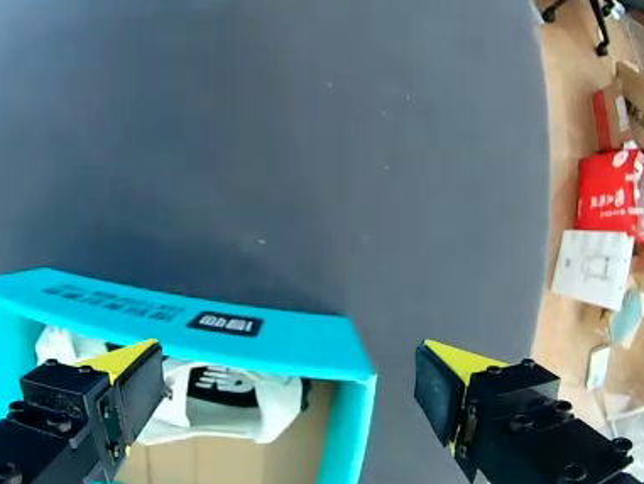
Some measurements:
Operator: What's the depth of the spot at pixel [420, 320] in this frame?
Robot: about 36.1 cm
Operator: does the spot at pixel [381, 100] sit further than 64 cm away from the lens
Robot: no
Operator: What distance is there between the spot at pixel [171, 451] and the spot at pixel [156, 109]?
Robot: about 39.7 cm
Operator: Is the spot at pixel [186, 137] or the spot at pixel [46, 288] the nearer one?
Robot: the spot at pixel [46, 288]
Operator: what depth is the spot at pixel [156, 109] at
Robot: about 33.6 cm
Operator: Which is the more distant of the spot at pixel [171, 451] and the spot at pixel [582, 95]?
Robot: the spot at pixel [582, 95]
